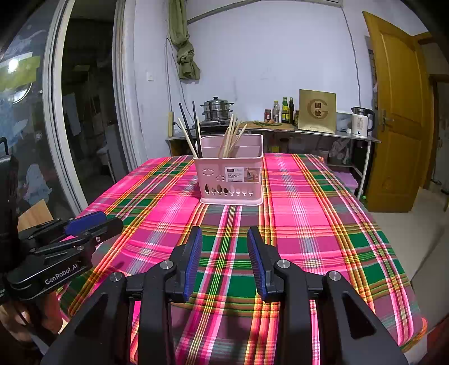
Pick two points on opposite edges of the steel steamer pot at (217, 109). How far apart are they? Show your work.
Real size: about 24.3 cm
Edge pixels: (202, 109), (230, 108)
Apparent size = sqrt((230 - 202)^2 + (109 - 108)^2) = 28 px
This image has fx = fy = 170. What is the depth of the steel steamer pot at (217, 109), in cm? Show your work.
Depth = focal length * real size / apparent size = 170 * 24.3 / 28 = 147.5 cm
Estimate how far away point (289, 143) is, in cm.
151.0
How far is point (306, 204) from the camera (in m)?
0.355
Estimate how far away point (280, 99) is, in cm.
145.3
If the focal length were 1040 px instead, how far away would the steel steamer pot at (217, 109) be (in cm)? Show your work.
Depth = focal length * real size / apparent size = 1040 * 24.3 / 28 = 902.6 cm
